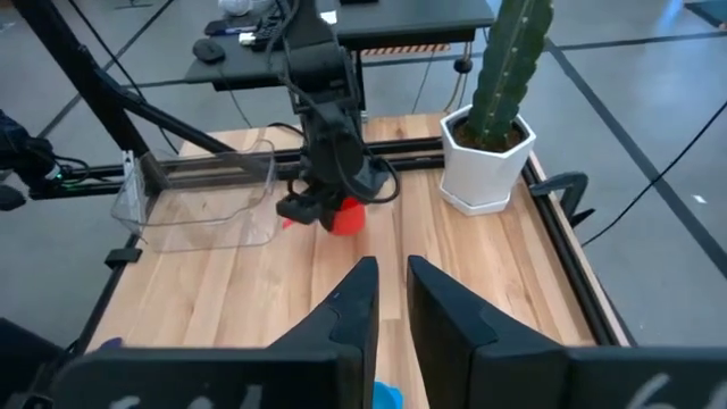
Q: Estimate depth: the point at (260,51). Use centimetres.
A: 100.5 cm
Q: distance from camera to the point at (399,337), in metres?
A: 0.515 m
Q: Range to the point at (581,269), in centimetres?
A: 54.9 cm
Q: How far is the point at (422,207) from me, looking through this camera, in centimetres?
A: 66.9 cm
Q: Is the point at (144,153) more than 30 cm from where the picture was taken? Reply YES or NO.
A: YES
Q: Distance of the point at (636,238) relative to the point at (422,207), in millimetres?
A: 1361 mm
